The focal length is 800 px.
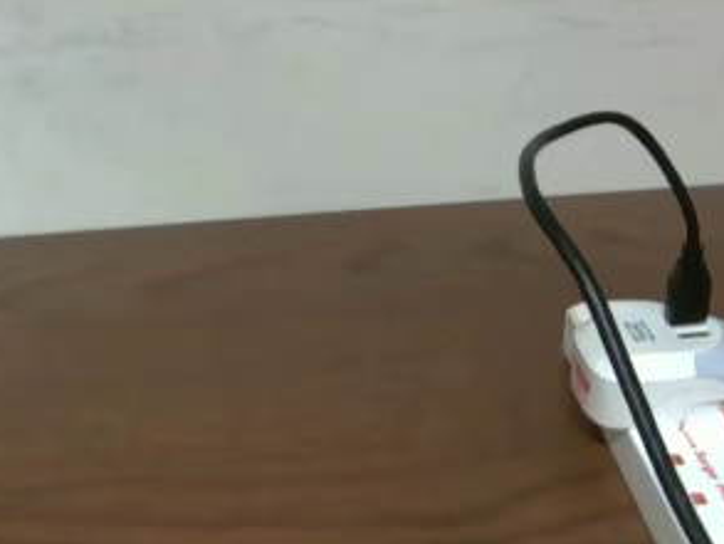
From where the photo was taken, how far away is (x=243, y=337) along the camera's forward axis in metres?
0.464

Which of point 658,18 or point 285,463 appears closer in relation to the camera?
point 285,463

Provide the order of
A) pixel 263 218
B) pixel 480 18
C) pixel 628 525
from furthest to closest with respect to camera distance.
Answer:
pixel 263 218
pixel 480 18
pixel 628 525

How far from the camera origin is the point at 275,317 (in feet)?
1.582

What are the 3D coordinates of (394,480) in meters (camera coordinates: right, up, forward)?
(0.014, -0.092, 0.348)

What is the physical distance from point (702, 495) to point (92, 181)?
48.3 centimetres

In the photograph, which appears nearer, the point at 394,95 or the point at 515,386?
the point at 515,386

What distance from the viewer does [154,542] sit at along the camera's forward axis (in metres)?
0.323

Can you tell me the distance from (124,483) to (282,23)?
34.5 cm

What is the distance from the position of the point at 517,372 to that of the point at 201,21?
1.087ft

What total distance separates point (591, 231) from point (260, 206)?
248mm

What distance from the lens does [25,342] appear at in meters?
0.478

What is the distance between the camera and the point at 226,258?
0.562 m

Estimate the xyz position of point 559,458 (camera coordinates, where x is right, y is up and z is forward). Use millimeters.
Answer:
(87, -83, 353)

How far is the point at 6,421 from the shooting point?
406mm

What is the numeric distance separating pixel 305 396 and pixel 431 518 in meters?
0.107

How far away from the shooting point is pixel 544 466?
0.350 meters

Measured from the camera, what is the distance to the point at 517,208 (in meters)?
0.599

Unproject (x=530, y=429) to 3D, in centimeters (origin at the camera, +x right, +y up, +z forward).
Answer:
(7.8, -7.4, 37.4)

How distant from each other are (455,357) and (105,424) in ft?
0.612

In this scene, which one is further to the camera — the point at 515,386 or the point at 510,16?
the point at 510,16

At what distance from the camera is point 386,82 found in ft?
1.942

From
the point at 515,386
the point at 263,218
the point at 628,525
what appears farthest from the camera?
the point at 263,218
